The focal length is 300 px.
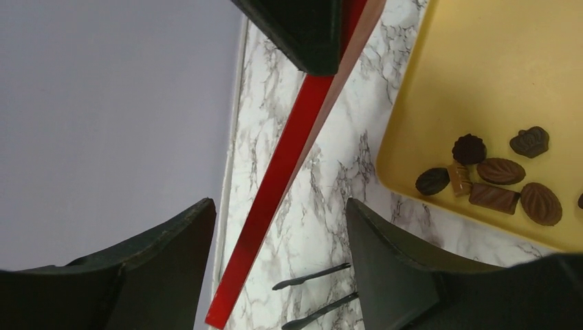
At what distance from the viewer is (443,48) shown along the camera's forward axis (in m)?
0.331

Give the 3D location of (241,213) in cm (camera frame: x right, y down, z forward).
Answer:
(-10.2, 8.7, 57.6)

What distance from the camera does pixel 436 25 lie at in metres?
0.341

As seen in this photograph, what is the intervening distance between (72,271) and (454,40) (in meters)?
0.380

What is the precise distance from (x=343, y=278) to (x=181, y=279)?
0.314 metres

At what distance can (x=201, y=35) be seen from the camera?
65.5 centimetres

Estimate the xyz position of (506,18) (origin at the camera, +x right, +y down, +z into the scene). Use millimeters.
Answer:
(209, -148, 290)

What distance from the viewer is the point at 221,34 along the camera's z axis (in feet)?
2.270

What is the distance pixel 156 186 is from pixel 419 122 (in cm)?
47.2

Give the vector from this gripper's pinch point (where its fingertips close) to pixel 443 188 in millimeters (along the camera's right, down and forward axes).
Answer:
(161, 1, 156)

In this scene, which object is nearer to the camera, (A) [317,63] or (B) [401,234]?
(B) [401,234]

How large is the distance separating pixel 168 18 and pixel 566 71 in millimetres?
649

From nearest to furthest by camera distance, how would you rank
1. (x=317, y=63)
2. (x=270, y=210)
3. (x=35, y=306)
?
(x=35, y=306) < (x=317, y=63) < (x=270, y=210)

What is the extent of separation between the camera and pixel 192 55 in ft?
2.095

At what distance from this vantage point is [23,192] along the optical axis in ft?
1.426

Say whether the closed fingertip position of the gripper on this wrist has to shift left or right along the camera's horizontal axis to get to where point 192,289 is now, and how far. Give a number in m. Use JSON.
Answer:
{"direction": "left", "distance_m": 0.032}

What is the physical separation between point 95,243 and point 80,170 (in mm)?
123

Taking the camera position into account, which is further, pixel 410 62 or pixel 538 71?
pixel 410 62

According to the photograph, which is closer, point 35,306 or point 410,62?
point 35,306

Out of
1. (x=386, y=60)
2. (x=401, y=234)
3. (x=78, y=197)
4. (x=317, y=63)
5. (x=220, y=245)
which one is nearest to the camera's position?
(x=401, y=234)

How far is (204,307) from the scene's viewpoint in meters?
0.609

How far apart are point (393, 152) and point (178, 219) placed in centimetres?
29.4

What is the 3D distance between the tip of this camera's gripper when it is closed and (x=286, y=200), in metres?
0.339

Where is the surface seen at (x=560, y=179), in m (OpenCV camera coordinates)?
(0.217, 0.009, 0.240)

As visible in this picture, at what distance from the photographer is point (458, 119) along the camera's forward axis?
0.307m

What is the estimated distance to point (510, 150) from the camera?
0.269 m

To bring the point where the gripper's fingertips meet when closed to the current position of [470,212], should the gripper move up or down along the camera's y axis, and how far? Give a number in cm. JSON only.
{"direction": "down", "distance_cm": 2.3}
